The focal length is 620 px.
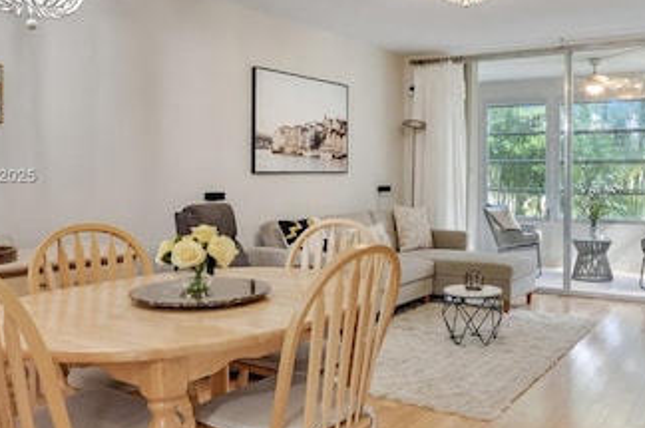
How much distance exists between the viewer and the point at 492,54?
20.1ft

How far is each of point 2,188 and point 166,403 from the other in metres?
2.19

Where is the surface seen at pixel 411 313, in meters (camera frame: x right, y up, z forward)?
(0.76, -0.82, 5.20)

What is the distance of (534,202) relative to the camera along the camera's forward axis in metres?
6.68

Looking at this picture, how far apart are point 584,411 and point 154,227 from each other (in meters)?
2.81

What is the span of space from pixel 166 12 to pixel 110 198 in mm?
1277

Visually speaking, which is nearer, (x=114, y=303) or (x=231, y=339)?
(x=231, y=339)

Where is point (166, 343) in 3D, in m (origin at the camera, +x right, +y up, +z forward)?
(-0.39, -0.33, 1.70)

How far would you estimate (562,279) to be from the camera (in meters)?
6.32

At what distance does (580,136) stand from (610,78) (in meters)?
0.68

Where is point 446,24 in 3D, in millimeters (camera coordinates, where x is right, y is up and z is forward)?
(1078, 1632, 5178)

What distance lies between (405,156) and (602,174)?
6.82ft

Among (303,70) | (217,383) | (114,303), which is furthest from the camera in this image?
(303,70)

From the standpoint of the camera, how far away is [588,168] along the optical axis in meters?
6.03

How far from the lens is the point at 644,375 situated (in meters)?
3.50

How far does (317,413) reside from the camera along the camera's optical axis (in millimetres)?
1880

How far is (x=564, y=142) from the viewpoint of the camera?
593 cm

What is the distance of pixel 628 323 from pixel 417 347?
187cm

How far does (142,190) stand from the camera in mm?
4155

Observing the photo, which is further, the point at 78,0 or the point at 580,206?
the point at 580,206

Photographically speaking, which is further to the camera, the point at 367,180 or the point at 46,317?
the point at 367,180

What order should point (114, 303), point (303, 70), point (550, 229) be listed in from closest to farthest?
point (114, 303) → point (303, 70) → point (550, 229)

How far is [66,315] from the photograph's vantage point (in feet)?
6.70
